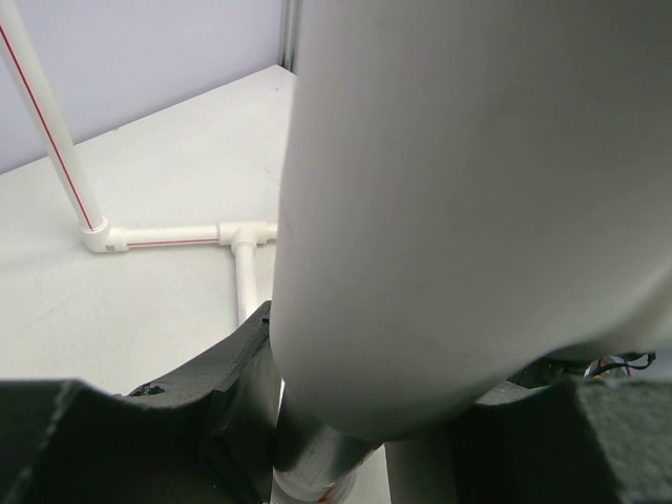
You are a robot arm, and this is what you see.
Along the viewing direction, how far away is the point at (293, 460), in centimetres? around 11.5 cm
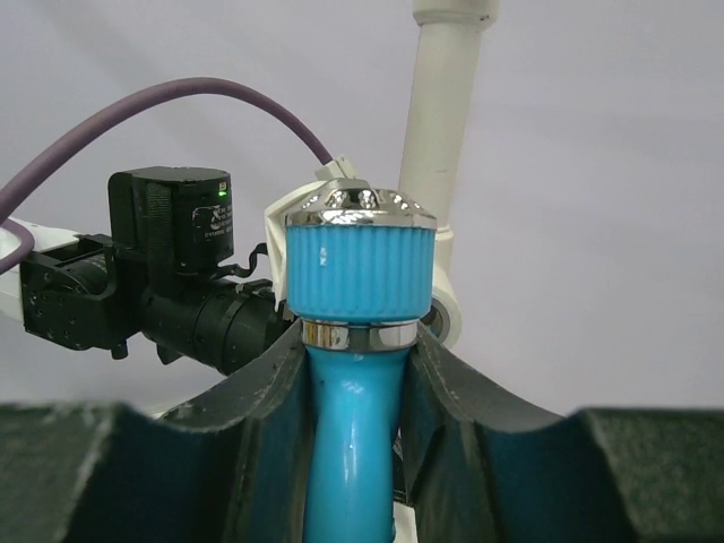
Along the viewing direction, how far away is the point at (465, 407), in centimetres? around 7.6 cm
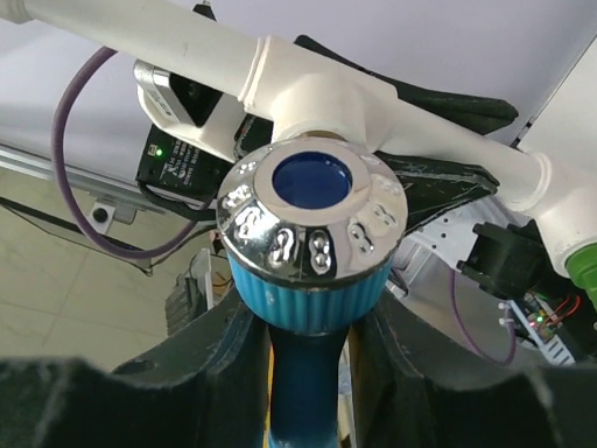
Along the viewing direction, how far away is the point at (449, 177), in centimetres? around 20.2 cm
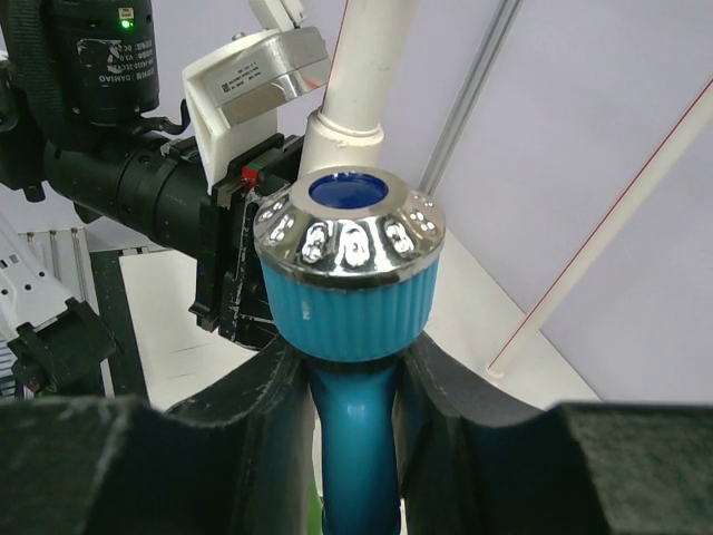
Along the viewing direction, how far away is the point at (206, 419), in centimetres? around 6.5 cm
